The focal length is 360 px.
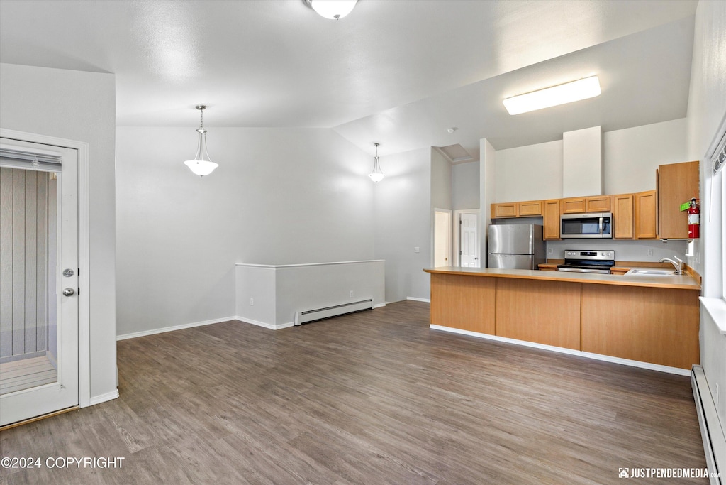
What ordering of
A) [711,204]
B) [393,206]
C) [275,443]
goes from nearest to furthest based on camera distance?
1. [275,443]
2. [711,204]
3. [393,206]

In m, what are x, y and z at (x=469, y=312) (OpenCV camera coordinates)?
(1.38, 0.90, 4.67)

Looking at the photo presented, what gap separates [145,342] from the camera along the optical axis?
4.46 metres

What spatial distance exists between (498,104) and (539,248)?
8.22 feet

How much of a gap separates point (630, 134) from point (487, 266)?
117 inches

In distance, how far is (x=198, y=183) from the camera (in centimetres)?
540

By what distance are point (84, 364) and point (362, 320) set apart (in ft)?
11.8

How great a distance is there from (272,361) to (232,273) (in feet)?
8.13

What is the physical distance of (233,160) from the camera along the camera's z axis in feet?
18.9

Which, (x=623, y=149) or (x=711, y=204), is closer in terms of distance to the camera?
(x=711, y=204)

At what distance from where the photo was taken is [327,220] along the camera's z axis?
23.6ft

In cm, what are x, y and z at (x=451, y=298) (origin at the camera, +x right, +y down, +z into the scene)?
(119, 75, 485)

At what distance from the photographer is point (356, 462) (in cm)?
201

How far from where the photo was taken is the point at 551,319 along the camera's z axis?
4000mm

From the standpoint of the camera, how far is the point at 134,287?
4.76m

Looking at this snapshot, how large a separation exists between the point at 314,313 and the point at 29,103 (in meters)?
4.01

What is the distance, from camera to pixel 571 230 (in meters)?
5.81

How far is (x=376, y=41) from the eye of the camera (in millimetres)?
3055

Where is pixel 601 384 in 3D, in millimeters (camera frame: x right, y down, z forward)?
(2015, 1198, 3043)

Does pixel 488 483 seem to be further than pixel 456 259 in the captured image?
No

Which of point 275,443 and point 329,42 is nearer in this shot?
point 275,443

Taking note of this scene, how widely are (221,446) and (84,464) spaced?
73 cm

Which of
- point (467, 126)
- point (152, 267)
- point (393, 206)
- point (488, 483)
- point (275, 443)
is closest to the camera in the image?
point (488, 483)
